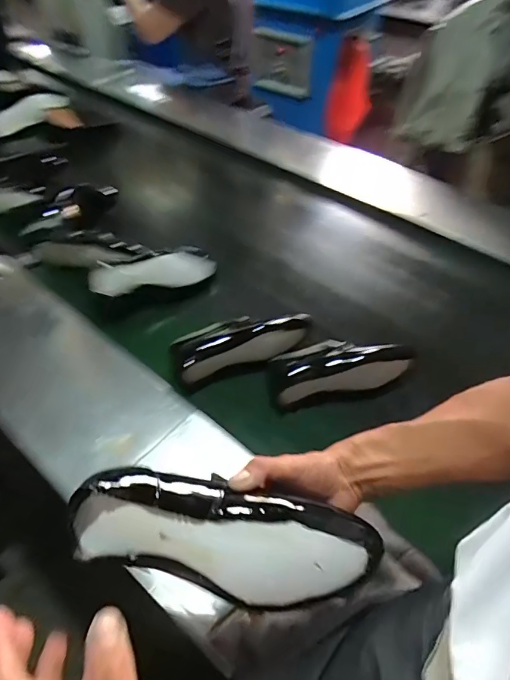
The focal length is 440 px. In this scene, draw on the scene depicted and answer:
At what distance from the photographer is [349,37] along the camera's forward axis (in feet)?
7.10

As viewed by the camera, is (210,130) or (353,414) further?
(210,130)

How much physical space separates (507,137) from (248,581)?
1392mm

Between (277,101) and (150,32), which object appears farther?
(277,101)

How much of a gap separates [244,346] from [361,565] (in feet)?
1.51

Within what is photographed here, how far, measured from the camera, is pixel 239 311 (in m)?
0.94

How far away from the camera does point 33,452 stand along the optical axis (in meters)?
0.71

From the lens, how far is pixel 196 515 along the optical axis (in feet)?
1.22

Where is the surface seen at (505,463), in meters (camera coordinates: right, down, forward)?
(0.229, 0.113, 0.403)

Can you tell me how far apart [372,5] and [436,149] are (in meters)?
1.46

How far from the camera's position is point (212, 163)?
1.32 meters

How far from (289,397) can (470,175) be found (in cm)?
104.9

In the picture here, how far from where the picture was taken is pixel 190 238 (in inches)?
43.46

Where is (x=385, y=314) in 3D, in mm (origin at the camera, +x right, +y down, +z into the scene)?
(283, -55, 954)

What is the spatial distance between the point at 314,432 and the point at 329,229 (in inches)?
22.49

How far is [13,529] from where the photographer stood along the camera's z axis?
3.550 feet

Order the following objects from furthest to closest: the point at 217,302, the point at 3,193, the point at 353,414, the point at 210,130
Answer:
1. the point at 210,130
2. the point at 3,193
3. the point at 217,302
4. the point at 353,414

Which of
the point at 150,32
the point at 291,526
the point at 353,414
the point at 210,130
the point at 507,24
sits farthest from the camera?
the point at 150,32

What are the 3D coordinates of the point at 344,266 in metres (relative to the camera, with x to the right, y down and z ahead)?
(0.216, -0.177, 1.066)

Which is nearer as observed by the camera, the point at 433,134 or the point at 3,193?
the point at 3,193

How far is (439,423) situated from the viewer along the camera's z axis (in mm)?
422

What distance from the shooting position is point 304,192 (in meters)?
1.25

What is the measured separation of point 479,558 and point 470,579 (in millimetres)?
17
